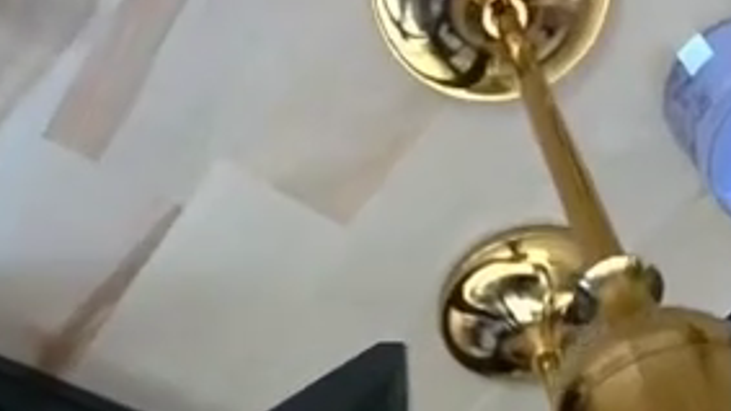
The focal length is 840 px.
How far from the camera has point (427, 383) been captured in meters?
0.315

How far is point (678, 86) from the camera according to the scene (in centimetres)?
24.5

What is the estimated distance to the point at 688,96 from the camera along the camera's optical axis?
0.778 feet

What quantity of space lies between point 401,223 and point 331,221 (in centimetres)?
2.2

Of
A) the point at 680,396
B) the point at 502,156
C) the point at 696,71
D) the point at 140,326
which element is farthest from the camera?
the point at 140,326

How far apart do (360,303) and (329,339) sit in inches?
0.76

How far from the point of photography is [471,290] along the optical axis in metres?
0.287

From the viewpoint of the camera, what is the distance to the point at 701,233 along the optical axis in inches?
11.03

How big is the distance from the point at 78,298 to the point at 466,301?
127 mm

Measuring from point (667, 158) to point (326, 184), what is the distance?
11.1 centimetres

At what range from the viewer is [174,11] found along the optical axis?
0.244 meters

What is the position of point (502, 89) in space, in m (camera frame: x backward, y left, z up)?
(-0.248, -0.041, 0.035)

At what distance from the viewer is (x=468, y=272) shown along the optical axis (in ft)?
0.934

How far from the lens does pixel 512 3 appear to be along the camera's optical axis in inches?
9.03

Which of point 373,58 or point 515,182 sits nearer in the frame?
point 373,58

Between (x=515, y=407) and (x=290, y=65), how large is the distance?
0.159 m

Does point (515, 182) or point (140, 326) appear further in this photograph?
point (140, 326)

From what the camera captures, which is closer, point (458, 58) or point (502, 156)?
point (458, 58)

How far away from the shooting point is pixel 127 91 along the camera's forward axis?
0.838 ft

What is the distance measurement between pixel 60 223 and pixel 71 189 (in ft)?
0.042

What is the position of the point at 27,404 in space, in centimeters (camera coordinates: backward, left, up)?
(-29.8, 11.0, -6.6)

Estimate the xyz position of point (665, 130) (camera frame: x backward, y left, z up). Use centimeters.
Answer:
(-26.1, -9.7, 2.5)

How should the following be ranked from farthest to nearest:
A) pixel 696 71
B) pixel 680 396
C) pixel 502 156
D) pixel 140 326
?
pixel 140 326
pixel 502 156
pixel 696 71
pixel 680 396
